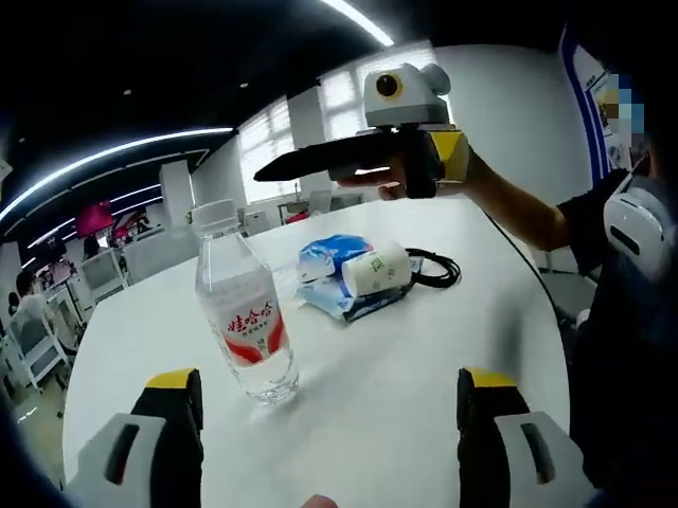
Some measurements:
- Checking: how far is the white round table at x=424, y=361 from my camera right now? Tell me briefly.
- It's roughly 20.5 centimeters from the lens.
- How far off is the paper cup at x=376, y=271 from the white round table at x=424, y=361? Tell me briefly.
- I'd say 13.8 centimeters.
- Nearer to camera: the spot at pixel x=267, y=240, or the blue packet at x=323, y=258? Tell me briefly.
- The closer one is the blue packet at x=323, y=258.
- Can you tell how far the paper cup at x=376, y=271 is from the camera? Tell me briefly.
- About 30.2 centimeters.
